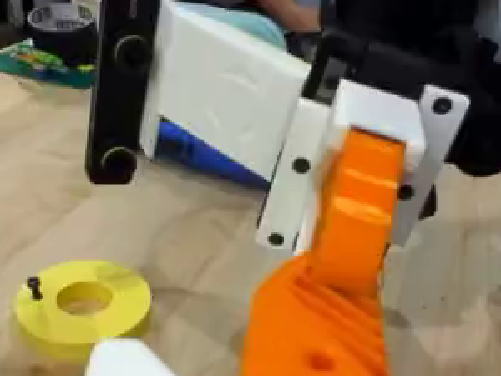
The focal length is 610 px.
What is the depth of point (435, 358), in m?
0.420
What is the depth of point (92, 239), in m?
0.494
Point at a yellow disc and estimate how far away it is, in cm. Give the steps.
Pixel: (92, 309)
Edges: (23, 334), (143, 279)
Apparent size = sqrt((143 - 23)**2 + (334 - 279)**2) = 132 px
Physical size ~ 8.8 cm
Distance from the camera = focal length * physical size / apparent size = 610 * 8.8 / 132 = 40.7 cm
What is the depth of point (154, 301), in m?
0.439
